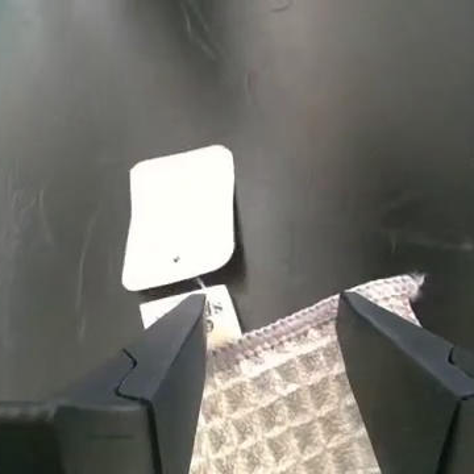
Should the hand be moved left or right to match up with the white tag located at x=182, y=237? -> left
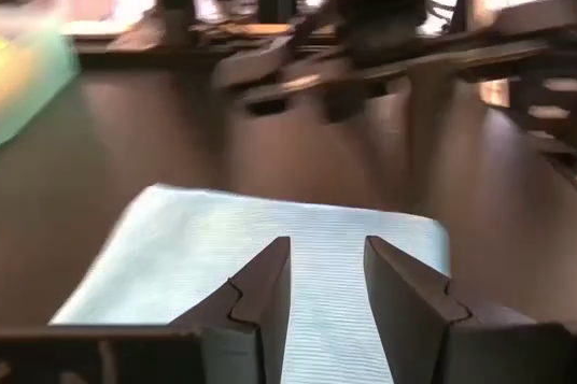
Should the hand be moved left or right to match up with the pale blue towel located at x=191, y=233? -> left
